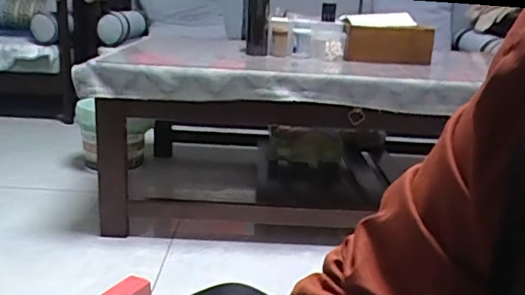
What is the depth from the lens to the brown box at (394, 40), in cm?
165.8
